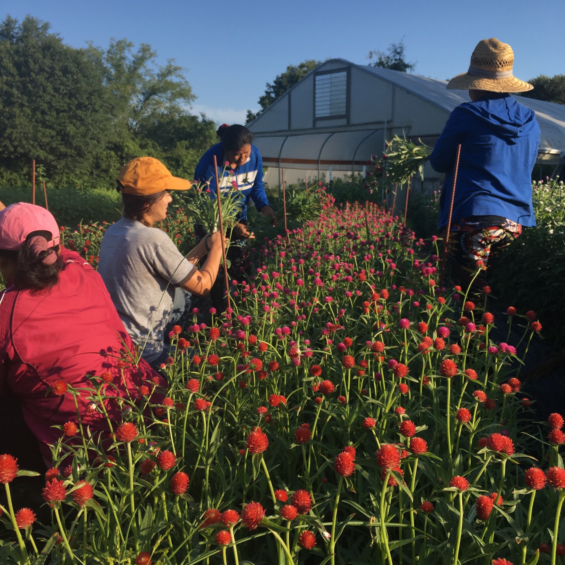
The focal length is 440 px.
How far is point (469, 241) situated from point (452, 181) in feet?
1.33

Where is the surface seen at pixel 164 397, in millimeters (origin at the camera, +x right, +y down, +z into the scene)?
(-462, 451, 1710)

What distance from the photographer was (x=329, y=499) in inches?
46.6

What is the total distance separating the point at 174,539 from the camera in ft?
3.82

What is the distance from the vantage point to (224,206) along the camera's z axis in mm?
2891

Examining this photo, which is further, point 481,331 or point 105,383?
point 481,331

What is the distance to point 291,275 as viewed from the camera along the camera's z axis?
3.48 metres

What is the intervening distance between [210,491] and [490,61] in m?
2.87

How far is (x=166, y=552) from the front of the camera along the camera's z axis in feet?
3.41

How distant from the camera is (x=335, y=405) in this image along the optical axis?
1.47m

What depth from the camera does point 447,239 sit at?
8.92 ft

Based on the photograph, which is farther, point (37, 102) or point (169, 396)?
point (37, 102)

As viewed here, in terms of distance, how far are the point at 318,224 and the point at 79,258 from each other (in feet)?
13.1

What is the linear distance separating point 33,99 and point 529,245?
28618mm

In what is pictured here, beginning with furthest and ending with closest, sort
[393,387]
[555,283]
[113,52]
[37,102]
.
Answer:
[113,52]
[37,102]
[555,283]
[393,387]

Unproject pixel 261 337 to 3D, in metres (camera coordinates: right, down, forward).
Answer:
(-0.10, 0.26, 2.03)

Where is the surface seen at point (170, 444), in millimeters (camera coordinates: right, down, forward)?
(-356, 515, 1389)

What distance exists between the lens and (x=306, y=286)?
10.3 ft

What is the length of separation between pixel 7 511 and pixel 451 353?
1.30 m

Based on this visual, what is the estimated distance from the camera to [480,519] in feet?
3.16

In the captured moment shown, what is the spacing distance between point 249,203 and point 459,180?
2.58m

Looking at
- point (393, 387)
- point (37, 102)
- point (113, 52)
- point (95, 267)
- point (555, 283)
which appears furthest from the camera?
point (113, 52)

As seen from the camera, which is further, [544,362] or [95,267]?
[95,267]
